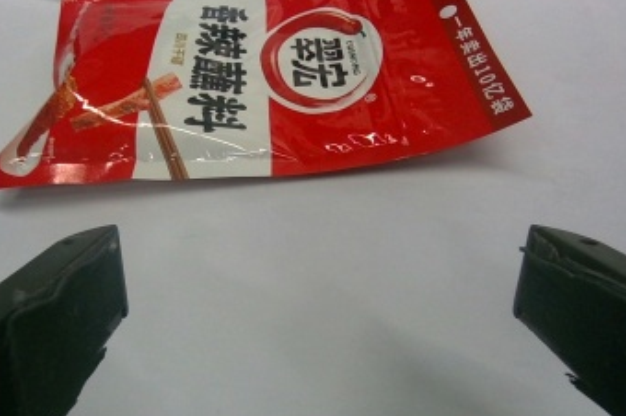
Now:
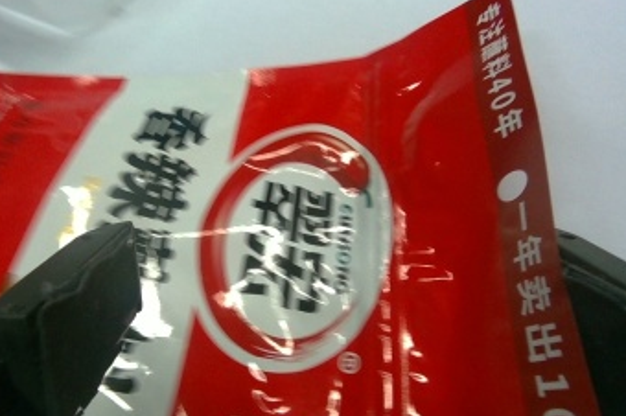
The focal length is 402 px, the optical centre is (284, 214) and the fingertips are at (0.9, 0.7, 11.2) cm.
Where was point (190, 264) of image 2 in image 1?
[258, 76]
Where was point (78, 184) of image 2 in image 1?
[173, 38]
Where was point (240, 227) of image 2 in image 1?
[285, 58]
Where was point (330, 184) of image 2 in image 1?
[336, 34]
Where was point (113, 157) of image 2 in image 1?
[192, 25]
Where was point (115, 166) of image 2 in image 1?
[195, 29]
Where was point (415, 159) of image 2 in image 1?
[387, 12]
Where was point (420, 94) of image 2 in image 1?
out of view
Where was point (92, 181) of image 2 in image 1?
[183, 36]
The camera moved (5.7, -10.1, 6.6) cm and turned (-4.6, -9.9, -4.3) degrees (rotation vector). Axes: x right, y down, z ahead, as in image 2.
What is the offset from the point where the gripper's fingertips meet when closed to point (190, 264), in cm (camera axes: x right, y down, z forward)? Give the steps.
Match in image 1: (258, 76)
Lens distortion: small
Without the rotation = (258, 76) rotated by (4.6, 9.9, 4.3) degrees = (340, 39)
Disparity in y = 39 - 264 = -225 px
Pixels from centre = 39 - 214 = -175 px
Depth = (focal length * move down - pixels from centre * move ahead) / disparity = (402 * (-10.1) - (-175) * 6.6) / (-225) = (-4060.2 - (-1155)) / (-225) = -2905.2 / (-225) = 12.9 cm
Right of the camera = (x - centre x) * depth / focal length = (190 - 284) * 12.9 / 402 = -3.0 cm
Down from the camera = (y - centre y) * depth / focal length = (264 - 214) * 12.9 / 402 = 1.6 cm
From the fingertips = (right, down, depth) - fingertips = (-3.0, 1.6, 12.9) - (0.9, 0.7, 11.2) = (-3.9, 0.9, 1.7) cm
Between the fingers? maybe
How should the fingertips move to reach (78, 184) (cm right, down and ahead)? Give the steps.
Match in image 1: (173, 38)
Lens distortion: small
Without the rotation = (173, 38) rotated by (4.6, 9.9, 4.3) degrees = (257, -1)
Disparity in y = -1 - 184 = -185 px
Pixels from centre = -1 - 214 = -215 px
Depth = (focal length * move down - pixels from centre * move ahead) / disparity = (402 * (-10.1) - (-215) * 6.6) / (-185) = (-4060.2 - (-1419)) / (-185) = -2641.2 / (-185) = 14.3 cm
Right of the camera = (x - centre x) * depth / focal length = (78 - 284) * 14.3 / 402 = -7.3 cm
Down from the camera = (y - centre y) * depth / focal length = (184 - 214) * 14.3 / 402 = -1.1 cm
From the fingertips = (right, down, depth) - fingertips = (-7.3, -1.1, 14.3) - (0.9, 0.7, 11.2) = (-8.2, -1.8, 3.1) cm
Between the fingers? no
